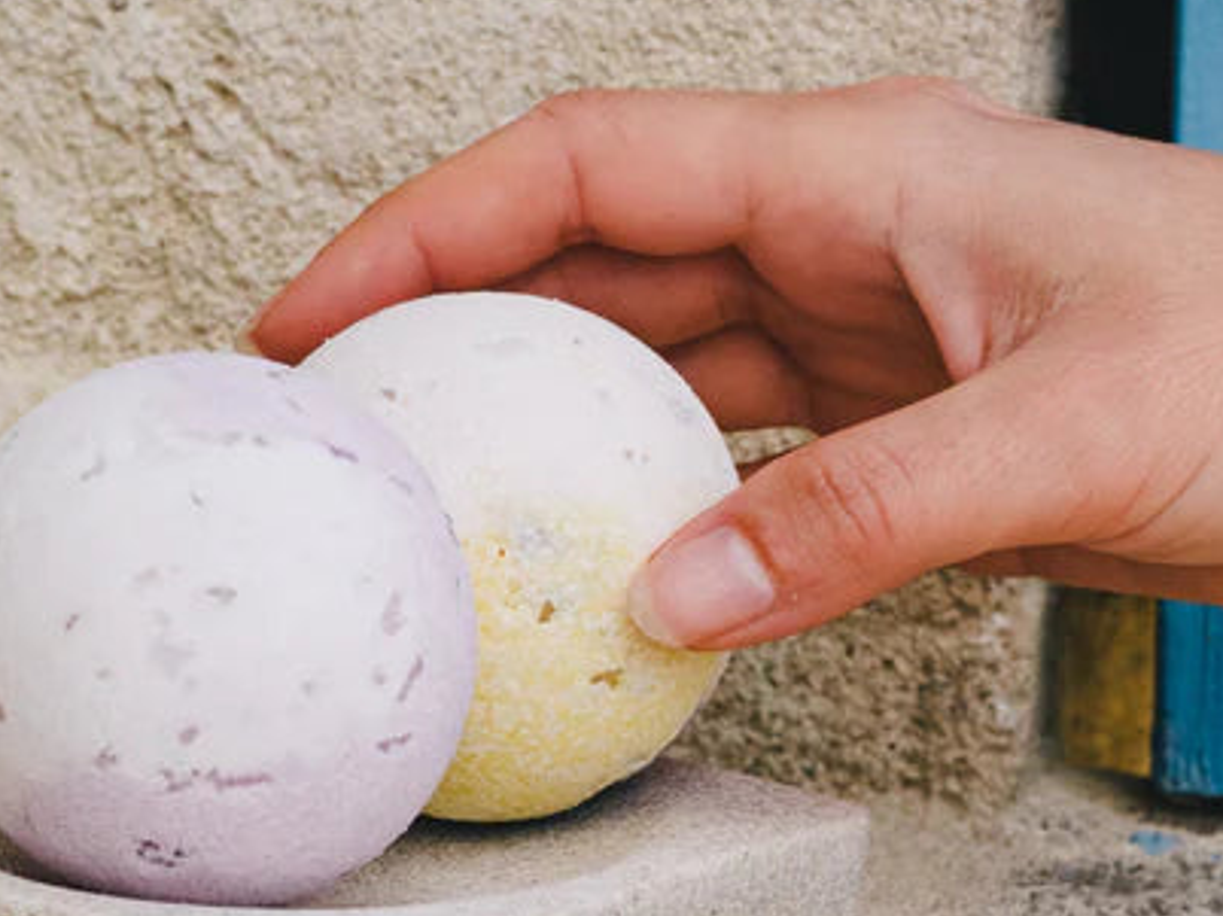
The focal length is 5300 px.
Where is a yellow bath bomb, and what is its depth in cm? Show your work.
Position in the image: (546, 527)
Edge pixels: (500, 290), (591, 789)
Span in pixels = √((591 − 500)² + (789 − 290)²) = 507 px
True span ≈ 6.3 cm
Depth = focal length × true span ÷ span in pixels = 5300 × 6.3 ÷ 507 = 65.9 cm
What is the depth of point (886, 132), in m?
0.709
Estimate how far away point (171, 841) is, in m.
0.622
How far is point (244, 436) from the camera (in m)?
0.625
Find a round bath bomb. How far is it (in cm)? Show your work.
Position in the image: (199, 631)
Edge pixels: (86, 381), (317, 887)
Span in pixels = √((317 − 86)² + (887 − 381)²) = 556 px
True span ≈ 6.5 cm
Depth = focal length × true span ÷ span in pixels = 5300 × 6.5 ÷ 556 = 62.0 cm
